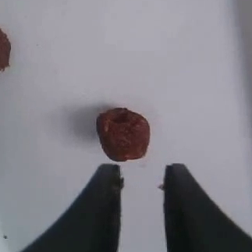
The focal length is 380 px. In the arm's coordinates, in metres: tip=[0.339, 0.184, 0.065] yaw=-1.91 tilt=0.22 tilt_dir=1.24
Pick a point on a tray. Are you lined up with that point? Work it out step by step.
Tray: at (204, 30)
Where the gripper would land: (176, 102)
Error right in the picture ≈ 0.011 m
Error up in the picture ≈ 0.036 m
Picture right, in the arm's axes = (cos(yaw), sin(yaw)) = (cos(-1.91), sin(-1.91)) = (-0.333, -0.943)
Picture up, in the arm's axes = (-sin(yaw), cos(yaw)) = (0.943, -0.333)
Move = error right · picture right + error up · picture up = 0.011 · (-0.333, -0.943) + 0.036 · (0.943, -0.333) = (0.030, -0.022) m
New position = tip + move = (0.339, 0.184) + (0.030, -0.022) = (0.369, 0.162) m
Length of the move = √(0.030² + (-0.022)²) = 0.037 m
Lined up (within 0.02 m)? 0.037 ≥ 0.02, so no
